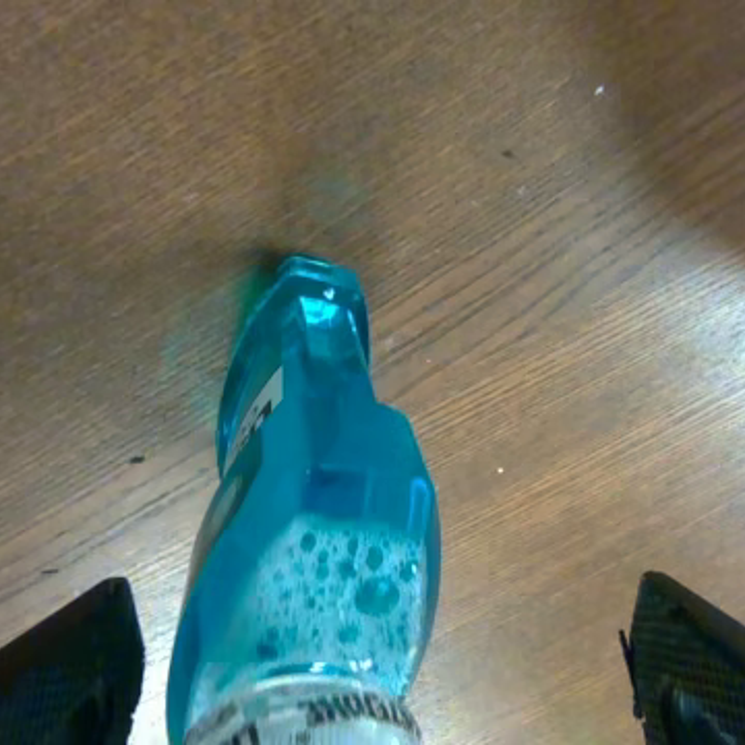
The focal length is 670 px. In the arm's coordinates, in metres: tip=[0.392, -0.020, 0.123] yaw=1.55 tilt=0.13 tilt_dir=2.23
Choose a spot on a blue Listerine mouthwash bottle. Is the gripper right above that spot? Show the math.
Blue Listerine mouthwash bottle: at (313, 582)
Spot straight below the gripper: (385, 610)
Error right in the picture ~ -0.010 m
Error up in the picture ~ 0.006 m
Picture right, in the arm's axes = (cos(yaw), sin(yaw)) = (cos(1.55), sin(1.55)) = (0.021, 1.000)
Picture up, in the arm's axes = (-sin(yaw), cos(yaw)) = (-1.000, 0.021)
Move = error right * picture right + error up * picture up = -0.010 * (0.021, 1.000) + 0.006 * (-1.000, 0.021) = (-0.006, -0.010) m
Goal = tip + move = (0.392, -0.020) + (-0.006, -0.010) = (0.386, -0.030) m
Distance to move = sqrt((-0.006)**2 + (-0.010)**2) = 0.012 m
Lined up (within 0.02 m)? 0.012 < 0.02, so yes
